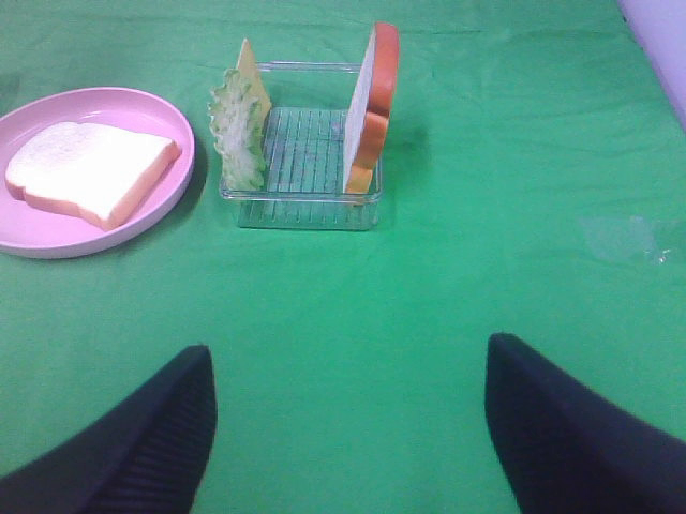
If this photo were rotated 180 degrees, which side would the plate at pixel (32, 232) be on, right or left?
right
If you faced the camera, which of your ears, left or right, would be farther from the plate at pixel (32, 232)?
left
